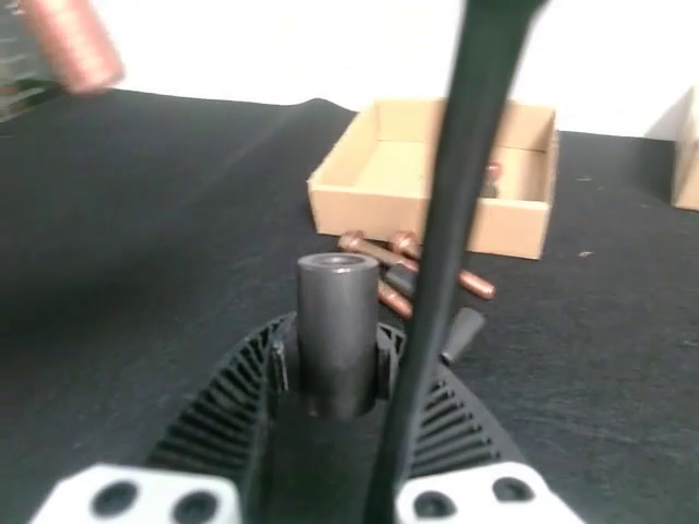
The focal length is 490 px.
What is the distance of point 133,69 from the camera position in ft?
1.90

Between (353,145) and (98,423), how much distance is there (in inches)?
9.86

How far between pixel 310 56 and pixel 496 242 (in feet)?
0.95

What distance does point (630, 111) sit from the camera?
38.8 centimetres

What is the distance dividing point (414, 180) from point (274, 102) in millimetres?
228

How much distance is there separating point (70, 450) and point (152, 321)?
8.7cm

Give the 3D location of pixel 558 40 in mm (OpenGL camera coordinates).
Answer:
(150, 169, -378)

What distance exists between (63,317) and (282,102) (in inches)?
12.12

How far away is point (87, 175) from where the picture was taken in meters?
0.46

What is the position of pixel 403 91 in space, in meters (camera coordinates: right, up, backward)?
(0.039, 0.159, -0.459)

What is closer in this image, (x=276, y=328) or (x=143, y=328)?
(x=276, y=328)

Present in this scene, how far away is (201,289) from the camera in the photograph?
32.5cm

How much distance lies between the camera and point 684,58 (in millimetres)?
352

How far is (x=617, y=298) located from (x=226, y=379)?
0.783 ft

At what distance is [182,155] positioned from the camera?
0.47 m

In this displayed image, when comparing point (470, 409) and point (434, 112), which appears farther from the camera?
point (434, 112)

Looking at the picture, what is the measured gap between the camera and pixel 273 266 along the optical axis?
332 mm

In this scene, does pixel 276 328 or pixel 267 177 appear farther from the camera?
pixel 267 177

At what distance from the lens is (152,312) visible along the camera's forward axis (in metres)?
0.31

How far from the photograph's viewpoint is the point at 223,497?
0.07 m

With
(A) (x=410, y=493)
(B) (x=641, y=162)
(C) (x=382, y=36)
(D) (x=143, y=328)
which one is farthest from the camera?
(C) (x=382, y=36)

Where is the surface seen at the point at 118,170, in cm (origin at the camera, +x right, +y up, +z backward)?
(-22.7, 8.5, -46.2)

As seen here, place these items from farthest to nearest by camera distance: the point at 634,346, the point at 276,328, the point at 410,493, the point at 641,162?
the point at 641,162 > the point at 634,346 > the point at 276,328 > the point at 410,493
